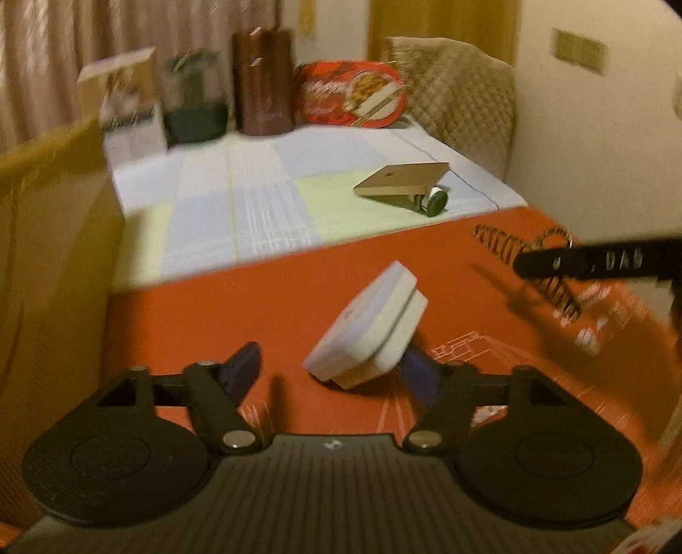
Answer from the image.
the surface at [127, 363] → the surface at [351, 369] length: 0.156 metres
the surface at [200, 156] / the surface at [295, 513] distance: 0.503 metres
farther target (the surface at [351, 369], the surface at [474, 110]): the surface at [474, 110]
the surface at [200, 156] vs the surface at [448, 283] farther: the surface at [200, 156]
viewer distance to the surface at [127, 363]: 0.180 metres
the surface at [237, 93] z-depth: 0.464 metres
